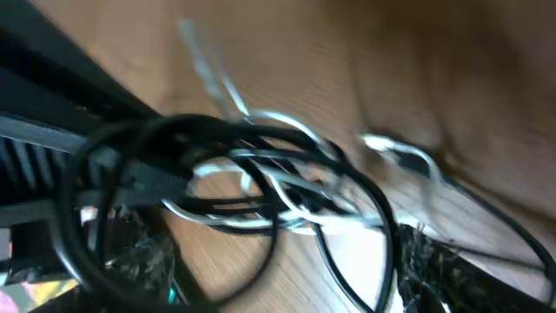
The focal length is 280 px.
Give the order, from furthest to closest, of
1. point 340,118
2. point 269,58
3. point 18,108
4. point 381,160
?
point 269,58
point 340,118
point 381,160
point 18,108

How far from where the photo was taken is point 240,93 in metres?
0.300

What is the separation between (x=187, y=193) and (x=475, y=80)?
0.163 m

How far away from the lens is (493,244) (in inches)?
5.78

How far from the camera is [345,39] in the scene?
214mm

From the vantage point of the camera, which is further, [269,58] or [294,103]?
[269,58]

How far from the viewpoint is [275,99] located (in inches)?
10.34

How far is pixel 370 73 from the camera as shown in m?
0.199

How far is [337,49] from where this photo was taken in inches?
8.60

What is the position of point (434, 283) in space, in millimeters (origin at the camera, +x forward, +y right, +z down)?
(67, 38, 30)

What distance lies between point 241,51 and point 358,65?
0.145 meters

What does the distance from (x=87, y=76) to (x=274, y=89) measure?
19.0 centimetres

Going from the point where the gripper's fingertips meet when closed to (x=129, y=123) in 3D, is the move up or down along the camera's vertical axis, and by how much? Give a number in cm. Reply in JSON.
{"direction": "up", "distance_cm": 4.5}

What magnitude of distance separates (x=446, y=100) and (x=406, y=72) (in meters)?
0.031

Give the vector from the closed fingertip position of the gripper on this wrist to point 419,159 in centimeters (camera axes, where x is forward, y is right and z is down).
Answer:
(7.9, 8.9, -3.2)

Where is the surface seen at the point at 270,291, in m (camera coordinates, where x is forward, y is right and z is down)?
(0.257, -0.004, 0.125)

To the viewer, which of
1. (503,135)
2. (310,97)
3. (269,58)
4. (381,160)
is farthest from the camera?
(269,58)

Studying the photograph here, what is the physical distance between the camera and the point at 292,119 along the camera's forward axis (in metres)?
0.241

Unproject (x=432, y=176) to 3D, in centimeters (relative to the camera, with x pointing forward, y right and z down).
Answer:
(16.8, 9.4, 1.3)

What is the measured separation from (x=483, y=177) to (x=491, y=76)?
0.055 metres

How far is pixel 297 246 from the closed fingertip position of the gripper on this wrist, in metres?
0.150

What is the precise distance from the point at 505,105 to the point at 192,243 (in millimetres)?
339

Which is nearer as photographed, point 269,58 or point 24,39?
point 24,39

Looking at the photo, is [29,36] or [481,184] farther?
[481,184]

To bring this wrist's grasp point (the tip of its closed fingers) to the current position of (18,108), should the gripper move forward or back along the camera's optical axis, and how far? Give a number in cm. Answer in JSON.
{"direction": "back", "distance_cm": 2.2}

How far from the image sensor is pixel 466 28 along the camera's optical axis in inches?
6.27

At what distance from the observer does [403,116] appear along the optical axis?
0.182 meters
